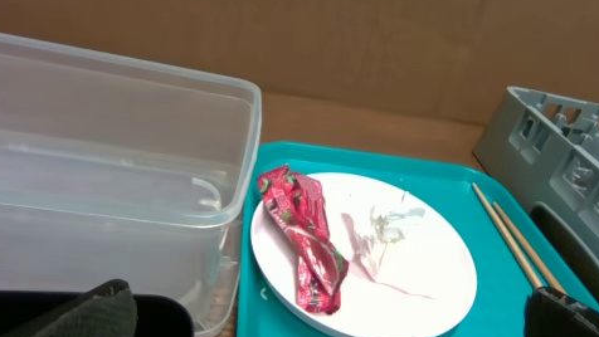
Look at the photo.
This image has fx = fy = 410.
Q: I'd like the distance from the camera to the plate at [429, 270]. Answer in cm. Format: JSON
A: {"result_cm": 33.6}
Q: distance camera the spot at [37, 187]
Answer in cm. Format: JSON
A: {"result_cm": 34.2}
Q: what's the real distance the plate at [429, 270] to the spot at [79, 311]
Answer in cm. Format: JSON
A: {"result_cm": 30.2}
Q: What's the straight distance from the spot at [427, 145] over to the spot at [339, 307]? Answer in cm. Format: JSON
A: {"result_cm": 34.3}
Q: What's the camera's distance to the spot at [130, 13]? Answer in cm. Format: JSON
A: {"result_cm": 55.0}
